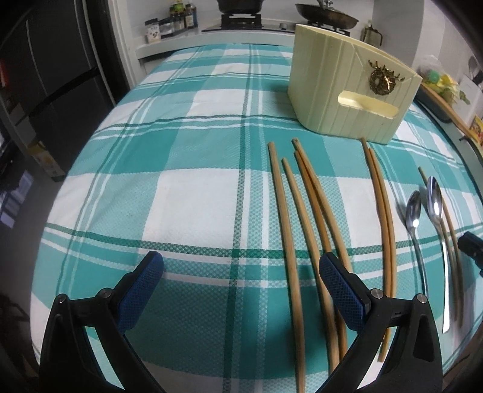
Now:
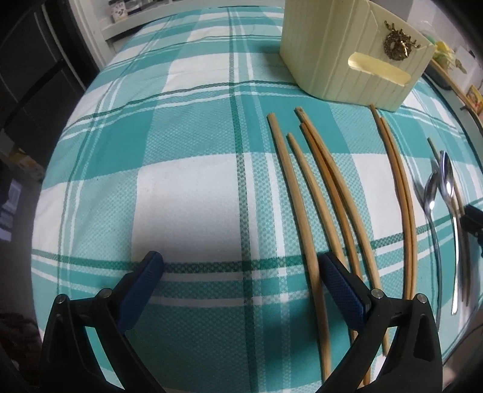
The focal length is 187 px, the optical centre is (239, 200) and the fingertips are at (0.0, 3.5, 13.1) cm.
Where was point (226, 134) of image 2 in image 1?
[233, 154]
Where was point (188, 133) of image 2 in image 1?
[203, 151]
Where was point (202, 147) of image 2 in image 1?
[213, 162]
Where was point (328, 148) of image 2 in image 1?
[316, 171]
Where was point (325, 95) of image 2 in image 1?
[319, 129]
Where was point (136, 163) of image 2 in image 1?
[159, 167]
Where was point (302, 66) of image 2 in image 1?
[301, 103]
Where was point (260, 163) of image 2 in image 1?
[257, 178]
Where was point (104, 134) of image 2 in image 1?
[134, 141]
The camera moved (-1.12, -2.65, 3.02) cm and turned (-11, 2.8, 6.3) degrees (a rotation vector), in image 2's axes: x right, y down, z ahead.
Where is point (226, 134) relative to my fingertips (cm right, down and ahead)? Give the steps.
Match in image 1: (233, 154)
Lens distortion: too large to triangulate
Depth by eye ≈ 14.4 cm
Right of the camera ≈ -1.1 cm
Down from the camera ≈ -5.3 cm
From the fingertips = (right, down, depth) - fingertips = (-1.1, -5.3, 14.4) - (0.0, 3.5, 13.1) = (-1.1, -8.8, 1.3) cm
Between the fingers? no
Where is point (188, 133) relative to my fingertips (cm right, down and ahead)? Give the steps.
Match in image 1: (203, 151)
Lens distortion: too large to triangulate
Depth by eye ≈ 14.6 cm
Right of the camera ≈ -4.3 cm
Down from the camera ≈ -5.6 cm
From the fingertips = (right, down, depth) - fingertips = (-4.3, -5.6, 14.6) - (0.0, 3.5, 13.1) = (-4.3, -9.1, 1.5) cm
Between the fingers? no
